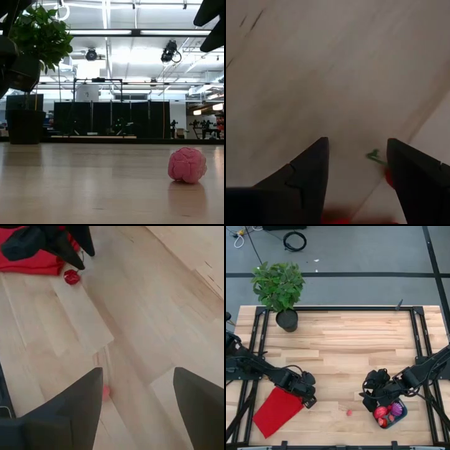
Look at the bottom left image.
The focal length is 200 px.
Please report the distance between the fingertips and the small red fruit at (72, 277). approx. 10.7 inches
